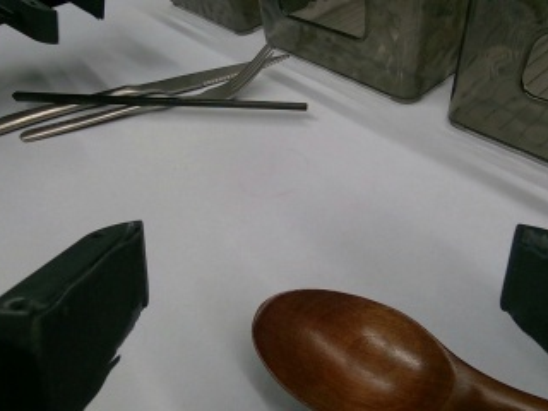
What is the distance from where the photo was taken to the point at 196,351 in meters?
0.14

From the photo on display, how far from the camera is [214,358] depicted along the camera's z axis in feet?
0.46

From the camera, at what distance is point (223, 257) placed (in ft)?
0.56

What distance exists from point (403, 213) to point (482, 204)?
3.5 centimetres

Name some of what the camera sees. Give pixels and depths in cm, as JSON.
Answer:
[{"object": "brown wooden spoon", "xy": [350, 351], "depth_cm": 11.5}]

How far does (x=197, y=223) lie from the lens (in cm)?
18.8

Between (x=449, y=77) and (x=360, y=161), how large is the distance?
0.10m

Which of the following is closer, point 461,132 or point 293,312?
point 293,312

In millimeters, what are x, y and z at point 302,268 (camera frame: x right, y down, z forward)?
(12, 27, 159)

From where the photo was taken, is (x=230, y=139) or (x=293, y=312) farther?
(x=230, y=139)

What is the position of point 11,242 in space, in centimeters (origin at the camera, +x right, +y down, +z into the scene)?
(-14.1, 2.0, 20.3)

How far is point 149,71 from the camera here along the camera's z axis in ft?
1.03

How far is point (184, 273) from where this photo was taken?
0.17 meters

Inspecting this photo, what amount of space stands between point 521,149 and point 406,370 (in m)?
0.13

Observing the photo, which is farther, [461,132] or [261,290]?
[461,132]

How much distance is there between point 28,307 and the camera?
54 mm

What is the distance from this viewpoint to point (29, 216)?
8.45 inches

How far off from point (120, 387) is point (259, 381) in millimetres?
52
